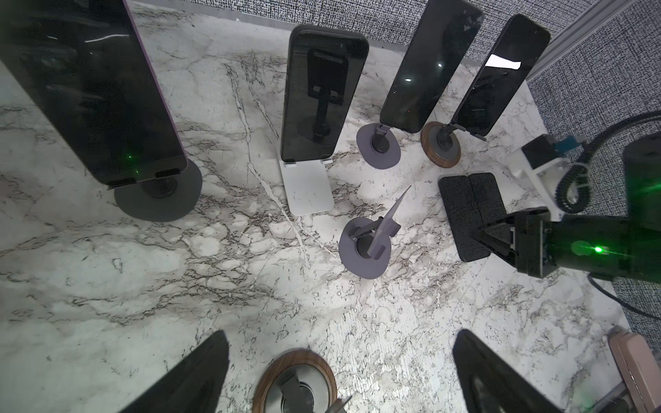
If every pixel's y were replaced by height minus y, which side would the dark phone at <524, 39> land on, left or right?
Right.
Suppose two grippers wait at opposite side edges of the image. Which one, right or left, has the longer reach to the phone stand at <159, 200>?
Right.
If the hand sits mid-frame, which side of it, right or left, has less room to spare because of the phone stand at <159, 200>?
Left.
